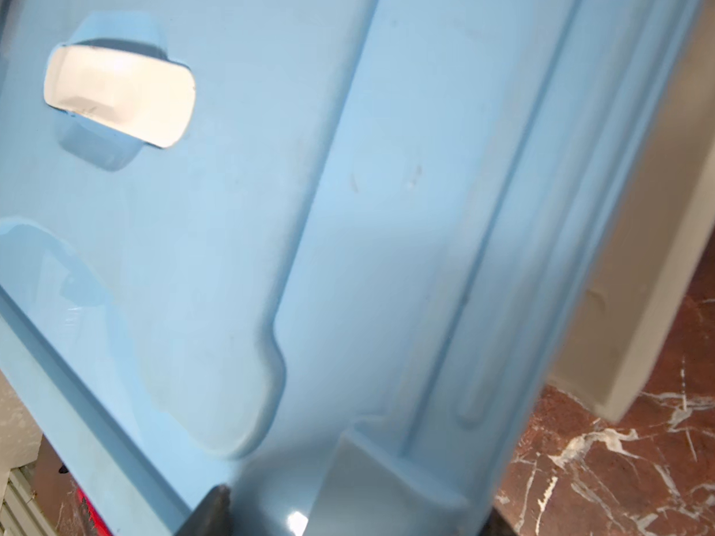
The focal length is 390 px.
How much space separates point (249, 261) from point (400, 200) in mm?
43

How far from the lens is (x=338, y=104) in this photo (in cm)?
8.8

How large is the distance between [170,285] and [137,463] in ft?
0.164

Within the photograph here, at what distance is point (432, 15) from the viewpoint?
7.6cm

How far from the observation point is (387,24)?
0.082 m

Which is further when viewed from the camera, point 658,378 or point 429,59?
point 658,378

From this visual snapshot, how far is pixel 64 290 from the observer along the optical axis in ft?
0.467

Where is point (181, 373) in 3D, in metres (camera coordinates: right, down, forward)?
(-0.050, 0.028, 0.107)

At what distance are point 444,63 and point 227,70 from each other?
66 millimetres

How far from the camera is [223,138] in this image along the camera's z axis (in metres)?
0.108

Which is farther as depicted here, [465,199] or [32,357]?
[32,357]

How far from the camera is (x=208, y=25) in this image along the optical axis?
0.117 meters

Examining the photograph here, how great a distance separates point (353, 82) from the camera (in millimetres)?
86

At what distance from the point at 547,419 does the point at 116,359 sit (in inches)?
8.47

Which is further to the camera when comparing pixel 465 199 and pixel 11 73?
pixel 11 73

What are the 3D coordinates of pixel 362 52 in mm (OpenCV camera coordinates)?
(1, -43, 85)

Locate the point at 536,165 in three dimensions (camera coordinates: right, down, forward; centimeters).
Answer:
(2.8, -1.5, 6.4)

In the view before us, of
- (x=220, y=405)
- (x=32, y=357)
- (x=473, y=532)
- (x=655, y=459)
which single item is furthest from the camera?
(x=655, y=459)

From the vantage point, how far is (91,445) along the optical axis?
0.115 meters

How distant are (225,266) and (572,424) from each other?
0.205 m

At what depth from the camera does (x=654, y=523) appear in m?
0.192

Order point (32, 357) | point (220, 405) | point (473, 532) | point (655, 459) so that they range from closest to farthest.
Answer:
point (473, 532) → point (220, 405) → point (32, 357) → point (655, 459)
